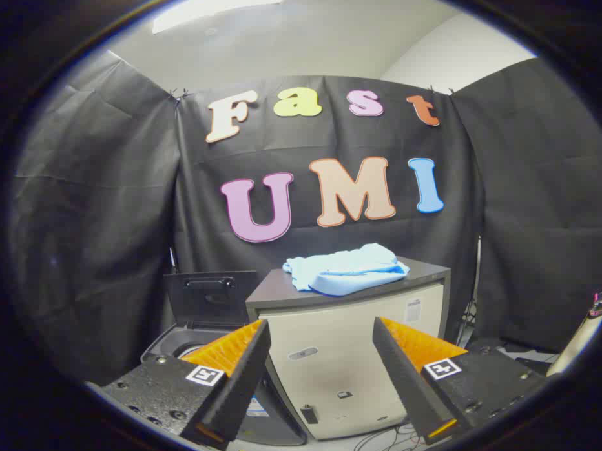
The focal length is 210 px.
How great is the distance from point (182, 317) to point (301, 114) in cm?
107.3

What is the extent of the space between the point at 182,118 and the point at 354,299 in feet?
3.830

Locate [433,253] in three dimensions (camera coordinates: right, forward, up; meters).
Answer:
(0.597, 0.816, -0.139)

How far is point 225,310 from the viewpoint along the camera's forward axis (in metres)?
0.596

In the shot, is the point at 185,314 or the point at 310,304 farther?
the point at 185,314

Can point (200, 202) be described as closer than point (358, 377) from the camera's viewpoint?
No

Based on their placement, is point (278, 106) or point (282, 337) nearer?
point (282, 337)

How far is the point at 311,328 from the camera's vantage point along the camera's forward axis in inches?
12.24

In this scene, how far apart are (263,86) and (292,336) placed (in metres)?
1.191

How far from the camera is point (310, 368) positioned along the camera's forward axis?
1.009ft

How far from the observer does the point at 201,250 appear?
0.826 metres

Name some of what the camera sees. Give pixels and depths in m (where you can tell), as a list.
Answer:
- cabinet (350,356): 0.309 m
- washing machine (188,340): 0.497 m
- light blue clothes (347,269)

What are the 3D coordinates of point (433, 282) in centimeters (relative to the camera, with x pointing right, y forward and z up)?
(24.0, 32.0, -12.0)

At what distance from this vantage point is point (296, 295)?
33.2 cm

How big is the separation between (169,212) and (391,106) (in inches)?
48.76

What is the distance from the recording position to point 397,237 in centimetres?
82.8

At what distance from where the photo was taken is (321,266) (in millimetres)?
443

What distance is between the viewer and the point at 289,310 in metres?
0.319
